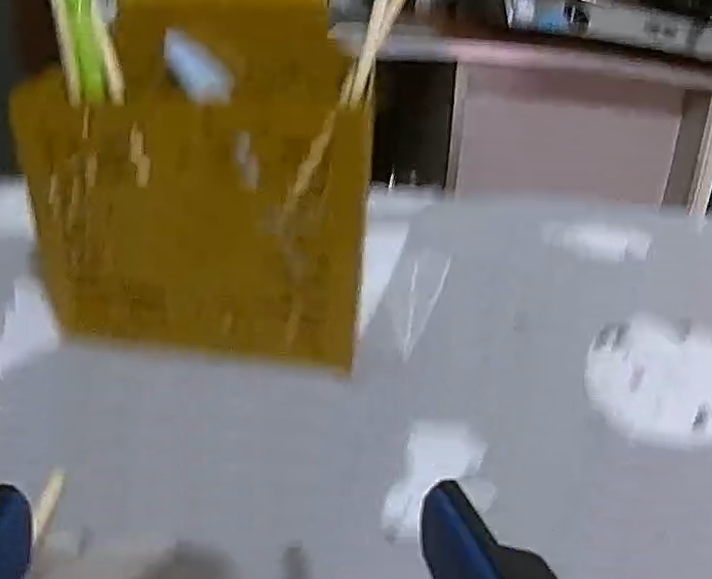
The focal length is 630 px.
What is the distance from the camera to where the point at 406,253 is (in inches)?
14.56

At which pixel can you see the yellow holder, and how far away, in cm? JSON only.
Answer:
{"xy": [202, 221], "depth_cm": 25.5}

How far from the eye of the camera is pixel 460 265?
36.4 centimetres

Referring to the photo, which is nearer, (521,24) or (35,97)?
(35,97)

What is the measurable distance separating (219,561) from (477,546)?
13.2 cm

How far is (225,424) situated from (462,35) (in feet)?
3.141

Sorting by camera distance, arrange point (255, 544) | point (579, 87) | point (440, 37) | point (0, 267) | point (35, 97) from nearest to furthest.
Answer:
point (255, 544)
point (35, 97)
point (0, 267)
point (440, 37)
point (579, 87)

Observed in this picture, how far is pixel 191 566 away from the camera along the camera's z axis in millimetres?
192

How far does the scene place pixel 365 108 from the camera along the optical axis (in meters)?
0.227

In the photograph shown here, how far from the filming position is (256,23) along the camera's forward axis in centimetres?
27.9

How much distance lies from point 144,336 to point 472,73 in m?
0.903

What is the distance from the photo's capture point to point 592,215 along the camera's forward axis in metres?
0.428

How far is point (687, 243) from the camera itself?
41.4 centimetres

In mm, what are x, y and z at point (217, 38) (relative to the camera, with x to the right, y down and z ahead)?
(-63, -122, 283)

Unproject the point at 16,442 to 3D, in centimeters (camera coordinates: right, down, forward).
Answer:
(-13.8, 6.3, 22.7)

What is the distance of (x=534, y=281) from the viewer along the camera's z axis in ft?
1.167

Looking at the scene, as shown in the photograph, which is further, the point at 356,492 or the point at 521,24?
the point at 521,24

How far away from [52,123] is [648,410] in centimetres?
29.4
